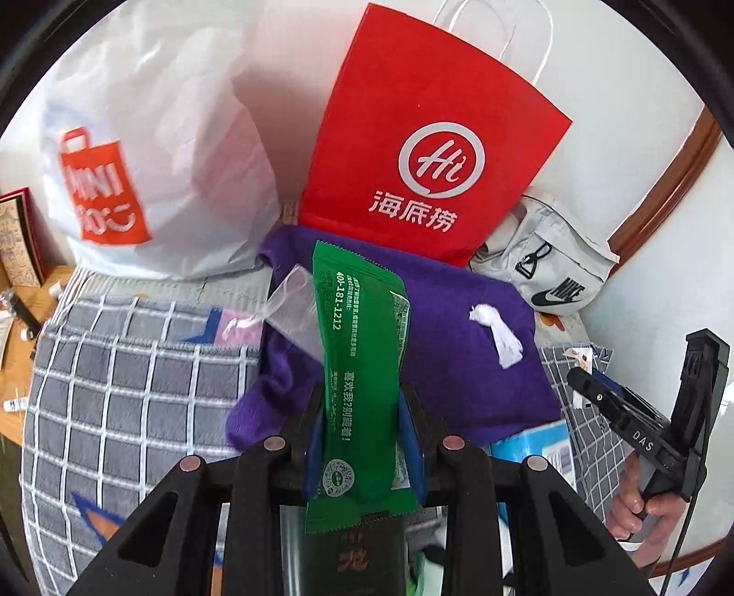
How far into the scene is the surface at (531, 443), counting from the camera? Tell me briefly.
Approximately 21.4 cm.
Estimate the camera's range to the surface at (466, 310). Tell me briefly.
Estimated at 34.7 cm.
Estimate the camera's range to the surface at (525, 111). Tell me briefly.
Somewhere near 17.3 cm.
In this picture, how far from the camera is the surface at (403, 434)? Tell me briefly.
Depth: 10.1 cm.
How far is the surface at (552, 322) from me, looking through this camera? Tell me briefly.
About 44.3 cm.
